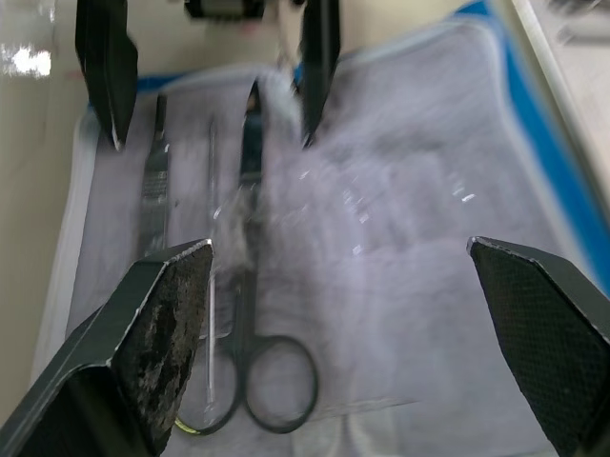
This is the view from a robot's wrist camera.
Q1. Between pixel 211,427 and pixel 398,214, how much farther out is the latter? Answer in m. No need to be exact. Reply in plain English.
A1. Relative to the camera, pixel 398,214 is deeper than pixel 211,427 by 0.03 m.

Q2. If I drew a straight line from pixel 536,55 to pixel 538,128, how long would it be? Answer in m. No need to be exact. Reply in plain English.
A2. Pixel 538,128 lies at a distance from pixel 536,55 of about 0.05 m.

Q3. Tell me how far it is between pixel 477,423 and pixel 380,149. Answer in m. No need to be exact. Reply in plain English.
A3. As the crow flies, pixel 477,423 to pixel 380,149 is 0.10 m.

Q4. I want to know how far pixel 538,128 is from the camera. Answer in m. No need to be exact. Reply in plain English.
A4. The distance from the camera to pixel 538,128 is 0.17 m.

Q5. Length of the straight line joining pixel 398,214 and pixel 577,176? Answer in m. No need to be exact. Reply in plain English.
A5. Measured in 3D, the distance from pixel 398,214 to pixel 577,176 is 0.09 m.

